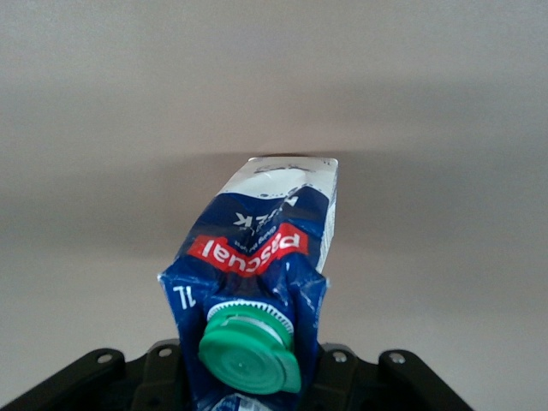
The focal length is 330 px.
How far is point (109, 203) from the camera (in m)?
0.315
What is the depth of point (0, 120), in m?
0.279
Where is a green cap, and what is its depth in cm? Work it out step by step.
Pixel: (246, 346)
Endpoints: (199, 349), (291, 349)
Size in the image = 291 - 199 = 92 px
True size ≈ 3.0 cm
Distance = focal length · true size / size in the image = 330 · 3.0 / 92 = 10.8 cm
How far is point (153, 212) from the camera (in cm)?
32.1
